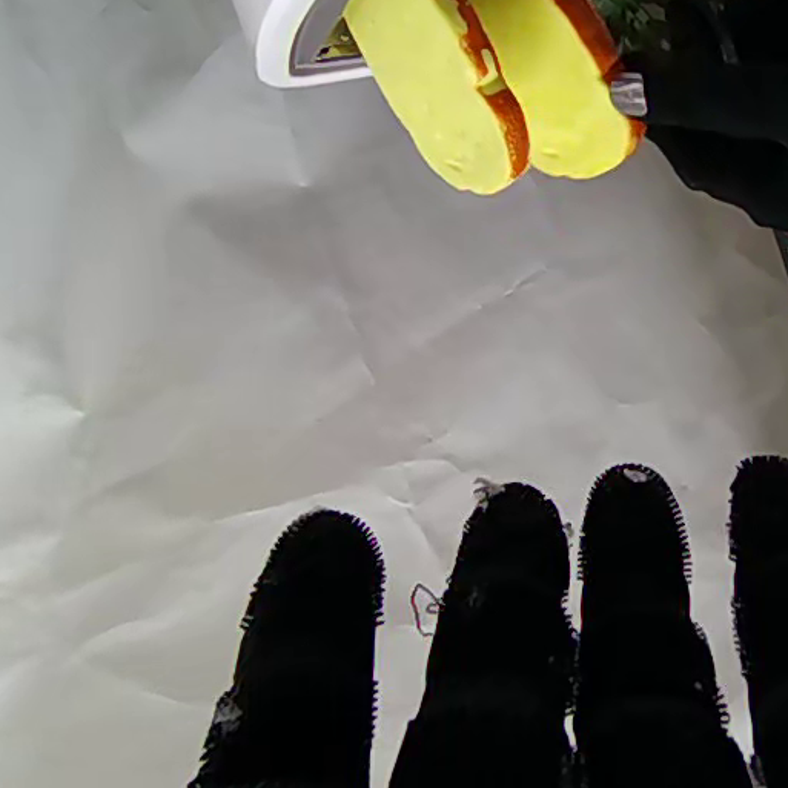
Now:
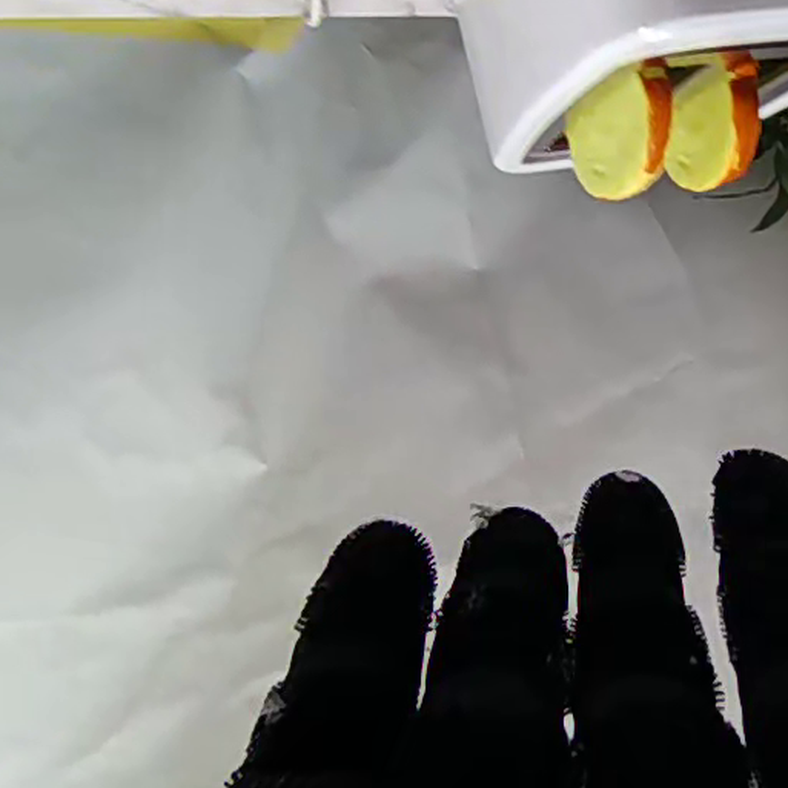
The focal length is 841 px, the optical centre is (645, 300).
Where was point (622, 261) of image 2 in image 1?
hidden
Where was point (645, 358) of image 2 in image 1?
[496, 270]
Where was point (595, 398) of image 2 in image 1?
[445, 315]
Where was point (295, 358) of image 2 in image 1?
[105, 294]
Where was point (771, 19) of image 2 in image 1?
out of view
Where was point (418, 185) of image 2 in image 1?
[230, 96]
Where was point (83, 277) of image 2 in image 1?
out of view
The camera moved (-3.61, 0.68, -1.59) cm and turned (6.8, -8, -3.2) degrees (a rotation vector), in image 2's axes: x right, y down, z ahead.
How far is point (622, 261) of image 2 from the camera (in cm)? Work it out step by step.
Match in image 1: hidden, so can't triangulate
Depth by eye ≈ 103.4 cm
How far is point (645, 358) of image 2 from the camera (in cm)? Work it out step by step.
Match in image 1: (496, 270)
Lens distortion: small
Without the rotation = (496, 270) rotated by (-6.8, 8, 3.2) degrees = (614, 365)
Disparity in x = 614 − 645 = -31 px
Pixels from centre = 614 − 645 = -31 px
Depth = (focal length × move right − pixels from centre × move ahead) / disparity = (841 × (-3.61) − (-31) × (-1.59)) / (-31) = (-3036.01 − 49.29) / (-31) = -3085.3 / (-31) = 99.5 cm
